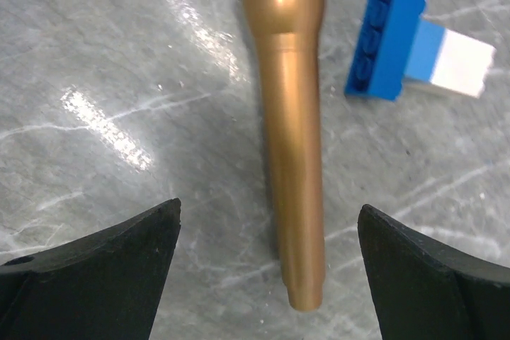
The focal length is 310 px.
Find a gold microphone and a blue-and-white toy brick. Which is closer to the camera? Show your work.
Gold microphone: at (285, 20), depth ≈ 14.9 cm
Blue-and-white toy brick: at (412, 51), depth ≈ 17.7 cm
Depths: 14.9 < 17.7
Closer to the camera: gold microphone
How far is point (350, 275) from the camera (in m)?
0.246
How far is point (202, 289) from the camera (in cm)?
22.0
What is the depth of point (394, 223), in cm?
11.4
